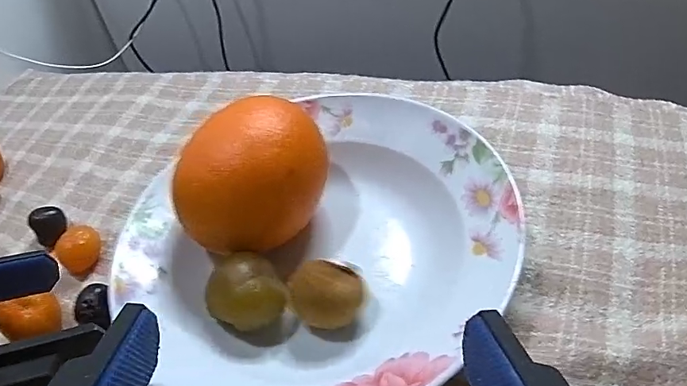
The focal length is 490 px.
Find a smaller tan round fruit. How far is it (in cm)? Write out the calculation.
Position in the image: (326, 292)
Opposite edges: (289, 295), (364, 295)
Apparent span = 364 − 289 = 75 px
True span ≈ 2.9 cm
Distance from the camera = focal length × true span ÷ apparent span = 490 × 2.9 ÷ 75 = 18.9 cm
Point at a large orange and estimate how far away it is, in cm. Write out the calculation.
Position in the image: (252, 170)
Opposite edges: (250, 96), (250, 251)
Apparent span = 251 − 96 = 155 px
True span ≈ 6.7 cm
Distance from the camera = focal length × true span ÷ apparent span = 490 × 6.7 ÷ 155 = 21.2 cm
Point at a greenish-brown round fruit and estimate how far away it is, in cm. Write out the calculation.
Position in the image: (247, 295)
Opposite edges: (211, 273), (283, 311)
Apparent span = √((283 − 211)² + (311 − 273)²) = 81 px
True span ≈ 3.3 cm
Distance from the camera = focal length × true span ÷ apparent span = 490 × 3.3 ÷ 81 = 20.0 cm
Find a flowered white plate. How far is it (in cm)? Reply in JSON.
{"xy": [419, 206], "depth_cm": 22.3}
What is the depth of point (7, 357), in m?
0.120
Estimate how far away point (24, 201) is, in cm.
32.2
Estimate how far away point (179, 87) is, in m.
0.377
